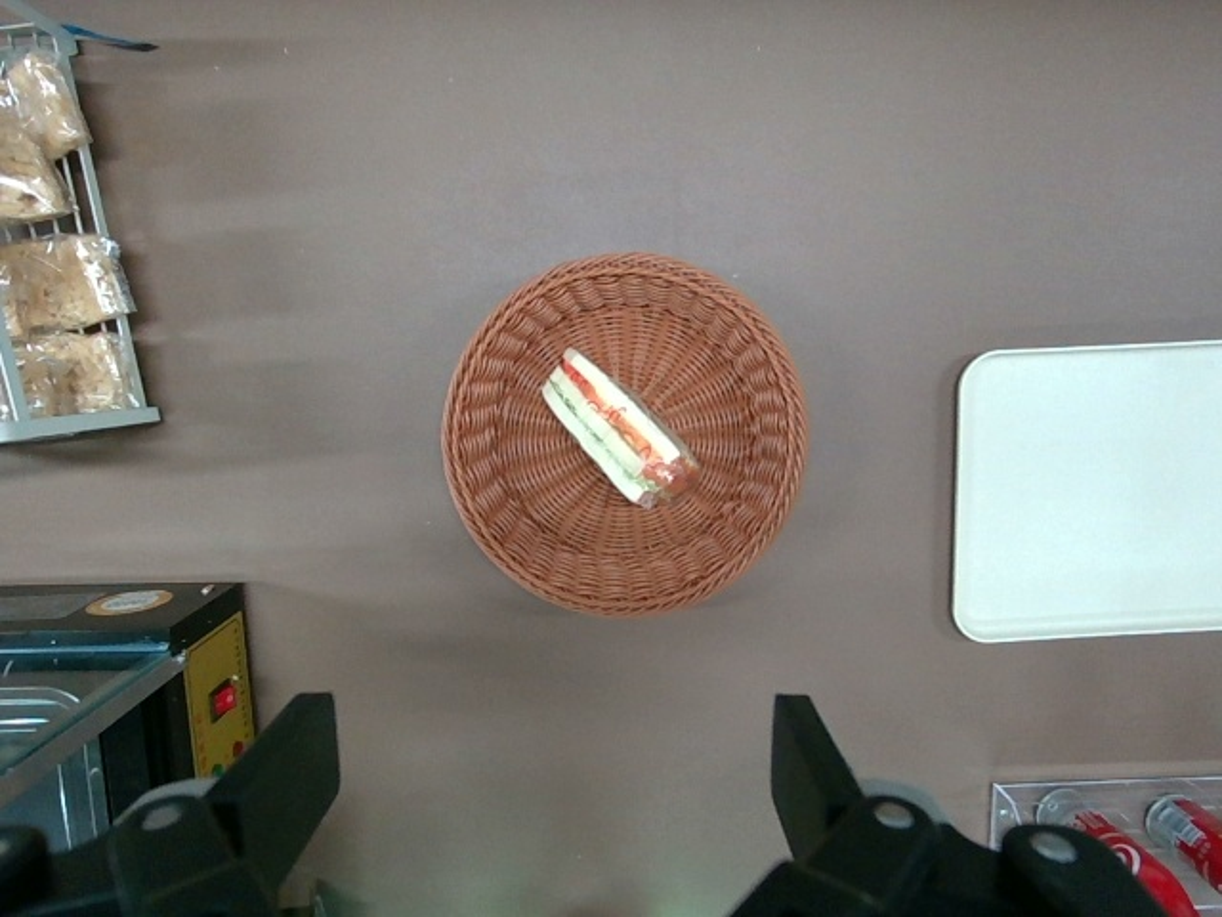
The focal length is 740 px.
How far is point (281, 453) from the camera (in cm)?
62.2
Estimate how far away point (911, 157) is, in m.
0.594
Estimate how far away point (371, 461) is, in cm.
62.5
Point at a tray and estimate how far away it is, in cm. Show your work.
Location: (1089, 476)
Opposite edges: (1087, 348), (1087, 635)
Span in the image = 635 - 348 = 287 px
True span ≈ 25.2 cm
Depth = focal length · true span / span in the image = 740 · 25.2 / 287 = 65.0 cm
